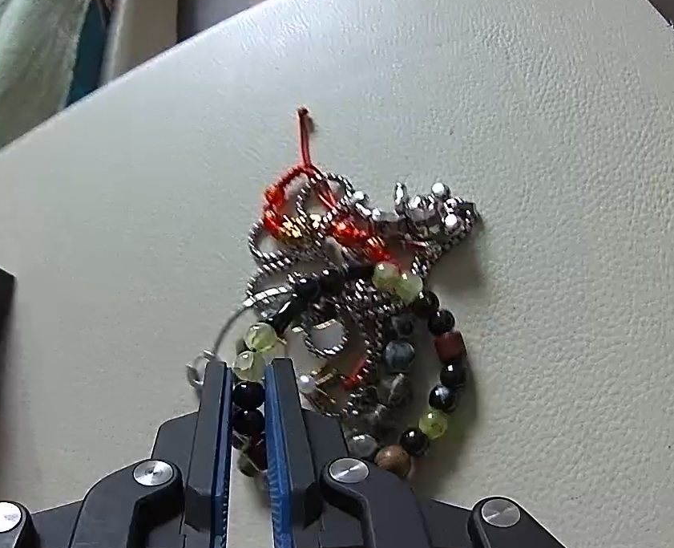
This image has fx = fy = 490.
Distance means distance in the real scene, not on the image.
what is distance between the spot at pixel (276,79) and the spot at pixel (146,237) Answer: 8.9cm
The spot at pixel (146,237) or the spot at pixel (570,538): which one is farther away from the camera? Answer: the spot at pixel (146,237)
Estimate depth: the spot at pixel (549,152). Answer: 14.6cm
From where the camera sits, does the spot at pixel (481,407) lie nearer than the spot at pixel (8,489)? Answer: yes
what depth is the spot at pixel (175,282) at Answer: 18.0cm
